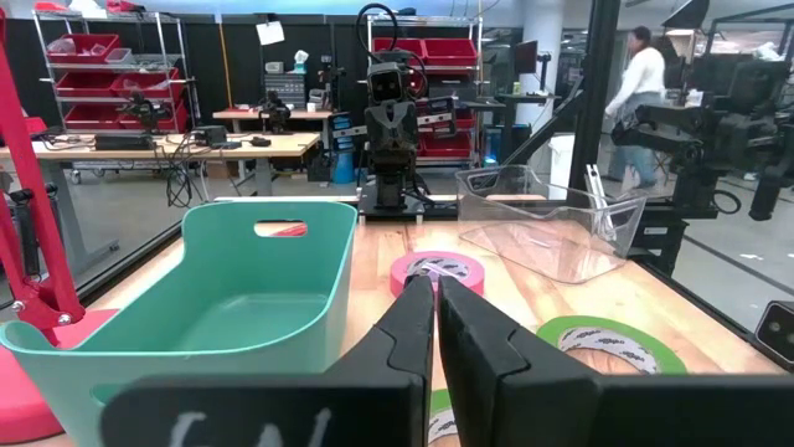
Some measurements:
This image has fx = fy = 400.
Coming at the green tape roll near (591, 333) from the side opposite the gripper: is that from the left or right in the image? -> right
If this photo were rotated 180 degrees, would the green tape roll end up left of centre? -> yes
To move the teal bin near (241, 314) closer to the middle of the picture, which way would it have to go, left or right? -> right
